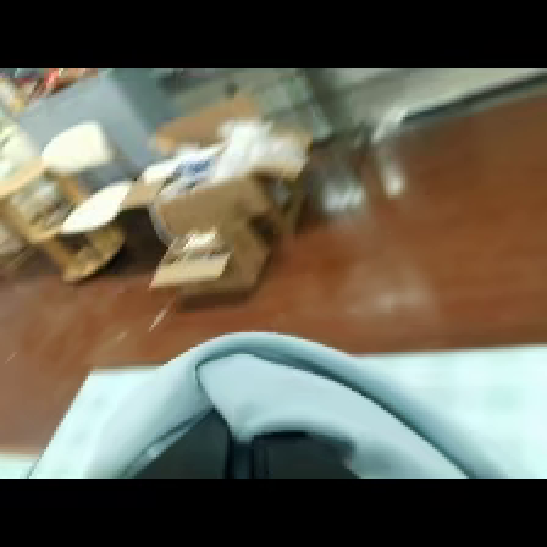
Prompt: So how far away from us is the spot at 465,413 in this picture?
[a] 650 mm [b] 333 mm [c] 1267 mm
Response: a

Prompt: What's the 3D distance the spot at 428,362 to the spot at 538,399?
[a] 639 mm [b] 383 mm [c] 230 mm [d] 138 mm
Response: d

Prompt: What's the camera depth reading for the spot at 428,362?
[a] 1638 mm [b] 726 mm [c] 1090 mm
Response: b

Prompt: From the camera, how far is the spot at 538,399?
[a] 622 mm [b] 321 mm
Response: a

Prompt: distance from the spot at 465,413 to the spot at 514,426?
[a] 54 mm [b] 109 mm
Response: a

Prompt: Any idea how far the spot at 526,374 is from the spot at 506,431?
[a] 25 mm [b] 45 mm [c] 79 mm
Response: c

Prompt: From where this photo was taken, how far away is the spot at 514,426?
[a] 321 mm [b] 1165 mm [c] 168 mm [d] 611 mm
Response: d

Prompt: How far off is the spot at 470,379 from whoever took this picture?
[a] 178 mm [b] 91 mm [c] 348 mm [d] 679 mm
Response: d

